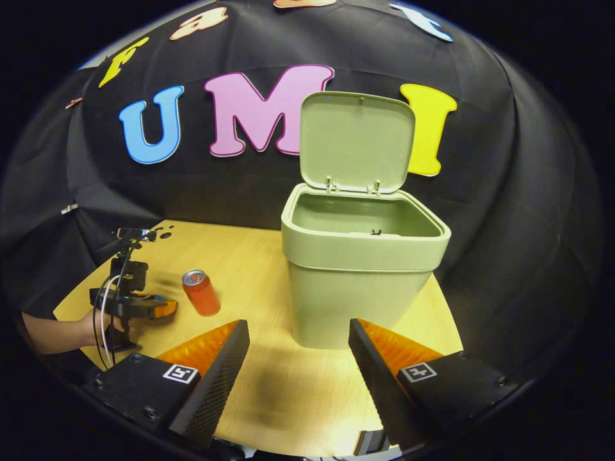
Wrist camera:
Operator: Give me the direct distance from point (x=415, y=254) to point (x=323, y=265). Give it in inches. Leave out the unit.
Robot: 4.1
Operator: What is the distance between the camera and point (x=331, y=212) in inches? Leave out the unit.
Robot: 15.9
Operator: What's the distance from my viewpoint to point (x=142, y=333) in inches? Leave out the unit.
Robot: 11.8
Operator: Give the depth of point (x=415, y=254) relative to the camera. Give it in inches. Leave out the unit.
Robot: 7.9
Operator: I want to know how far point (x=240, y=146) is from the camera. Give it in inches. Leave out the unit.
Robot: 20.3
